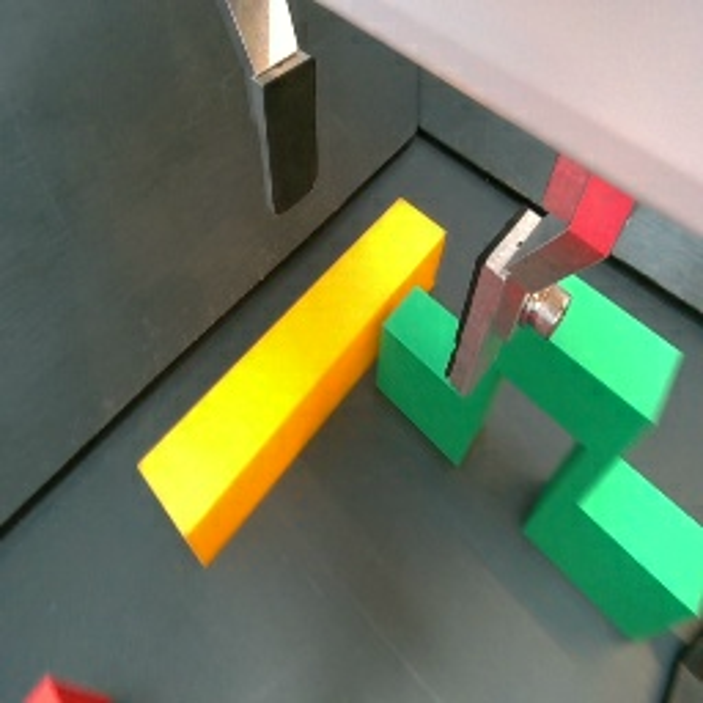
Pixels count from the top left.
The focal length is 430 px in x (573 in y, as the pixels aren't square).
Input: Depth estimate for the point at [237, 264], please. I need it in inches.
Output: 11.0 in.
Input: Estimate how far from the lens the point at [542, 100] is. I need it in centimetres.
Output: 6.0 cm.
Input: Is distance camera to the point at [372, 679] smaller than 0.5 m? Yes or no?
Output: Yes.
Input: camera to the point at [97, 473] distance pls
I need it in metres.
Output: 0.235 m.
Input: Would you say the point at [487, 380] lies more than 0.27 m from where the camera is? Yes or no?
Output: No.
